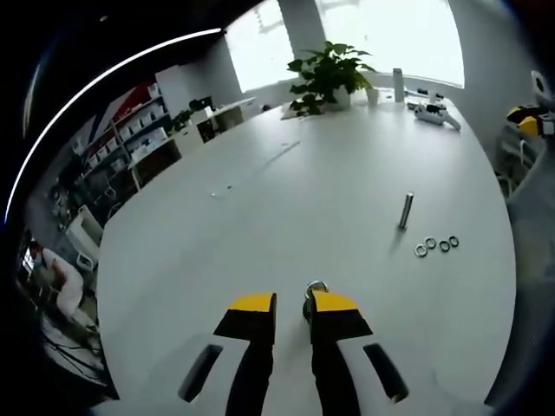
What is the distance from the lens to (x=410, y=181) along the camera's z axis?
286 mm

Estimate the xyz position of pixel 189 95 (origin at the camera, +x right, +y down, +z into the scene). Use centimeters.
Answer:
(-279.9, -321.1, 381.8)

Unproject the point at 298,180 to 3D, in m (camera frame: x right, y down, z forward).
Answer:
(0.018, -0.060, 0.364)

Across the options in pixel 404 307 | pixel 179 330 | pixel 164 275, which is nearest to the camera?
pixel 404 307

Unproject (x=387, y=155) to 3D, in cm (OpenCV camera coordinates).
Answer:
(22.5, -12.7, 36.8)

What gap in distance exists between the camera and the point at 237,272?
23.6cm

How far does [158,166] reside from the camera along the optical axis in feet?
11.78

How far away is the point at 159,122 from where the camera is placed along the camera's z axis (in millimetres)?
3560

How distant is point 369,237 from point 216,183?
0.39 m

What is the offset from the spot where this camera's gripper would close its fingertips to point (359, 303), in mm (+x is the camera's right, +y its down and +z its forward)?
(77, 49, 44)

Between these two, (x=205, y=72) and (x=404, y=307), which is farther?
(x=205, y=72)

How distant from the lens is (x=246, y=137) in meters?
0.70

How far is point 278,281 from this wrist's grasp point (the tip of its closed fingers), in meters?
0.10

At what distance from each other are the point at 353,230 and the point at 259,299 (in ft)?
0.59

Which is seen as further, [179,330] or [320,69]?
[320,69]

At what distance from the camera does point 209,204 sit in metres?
0.38

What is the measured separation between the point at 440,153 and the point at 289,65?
0.72 meters

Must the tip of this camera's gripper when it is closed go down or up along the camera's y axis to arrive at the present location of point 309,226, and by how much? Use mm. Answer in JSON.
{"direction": "up", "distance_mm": 27}

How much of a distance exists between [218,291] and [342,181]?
0.28 m

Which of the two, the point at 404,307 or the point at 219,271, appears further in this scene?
the point at 219,271

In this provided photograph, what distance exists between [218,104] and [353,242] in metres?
5.55

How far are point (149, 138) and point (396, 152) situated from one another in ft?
17.54

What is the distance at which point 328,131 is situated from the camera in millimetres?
545

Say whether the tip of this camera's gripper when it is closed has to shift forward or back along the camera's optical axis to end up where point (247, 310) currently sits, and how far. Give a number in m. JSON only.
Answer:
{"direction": "back", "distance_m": 0.039}

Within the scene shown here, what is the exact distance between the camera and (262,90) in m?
3.15

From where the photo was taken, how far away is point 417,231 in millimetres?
210

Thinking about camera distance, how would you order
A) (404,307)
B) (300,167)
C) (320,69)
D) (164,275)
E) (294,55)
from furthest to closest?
1. (294,55)
2. (320,69)
3. (300,167)
4. (164,275)
5. (404,307)
